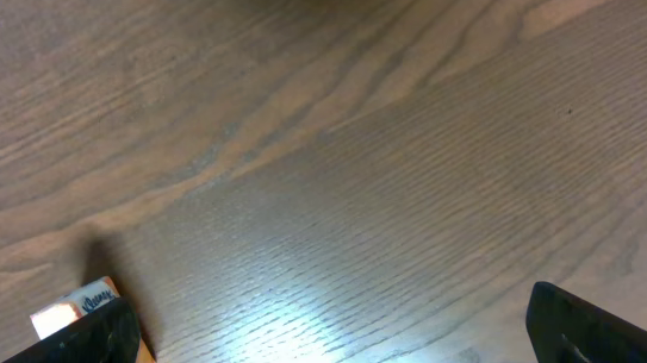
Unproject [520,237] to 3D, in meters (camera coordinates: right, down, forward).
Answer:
(0.138, 0.039, 0.270)

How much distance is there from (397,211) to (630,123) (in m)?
0.17

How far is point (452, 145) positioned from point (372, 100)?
6.3cm

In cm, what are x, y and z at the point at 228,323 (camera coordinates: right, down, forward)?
(-6.8, 10.1, 27.4)

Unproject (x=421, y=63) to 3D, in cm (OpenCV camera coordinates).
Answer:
(6.7, -8.0, 26.3)

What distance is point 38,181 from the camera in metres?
0.27

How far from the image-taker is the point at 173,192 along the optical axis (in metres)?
0.27

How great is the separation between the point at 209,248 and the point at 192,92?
0.11m

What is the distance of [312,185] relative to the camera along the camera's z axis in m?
0.27

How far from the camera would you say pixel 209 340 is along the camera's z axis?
27.5cm

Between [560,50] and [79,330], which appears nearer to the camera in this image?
[79,330]

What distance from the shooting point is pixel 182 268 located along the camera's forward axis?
272mm

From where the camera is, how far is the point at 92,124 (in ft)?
0.87

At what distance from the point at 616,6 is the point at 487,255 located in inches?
7.50

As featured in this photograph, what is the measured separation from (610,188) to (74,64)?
381 millimetres

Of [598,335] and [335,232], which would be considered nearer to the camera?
[598,335]

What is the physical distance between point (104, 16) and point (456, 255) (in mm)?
293

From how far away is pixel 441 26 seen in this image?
0.26m

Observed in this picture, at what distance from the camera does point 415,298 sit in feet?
0.90

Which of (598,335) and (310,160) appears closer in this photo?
(598,335)

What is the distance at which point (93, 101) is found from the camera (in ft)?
0.87
